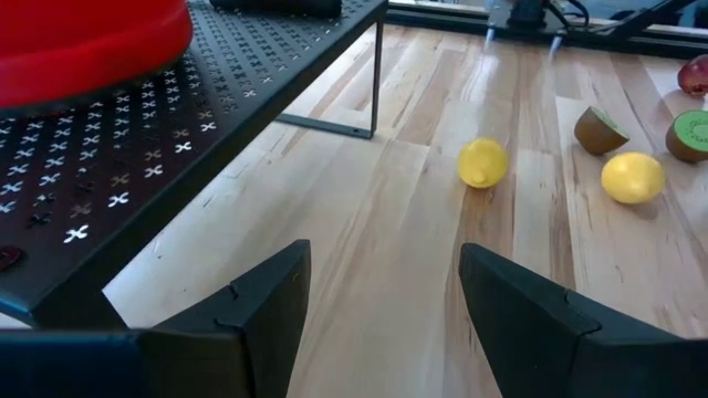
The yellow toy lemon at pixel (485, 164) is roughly 42mm across.
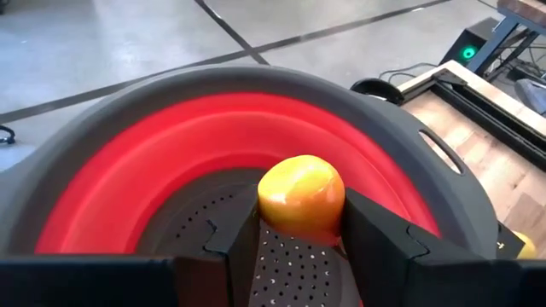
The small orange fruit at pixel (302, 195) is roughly 29mm across.
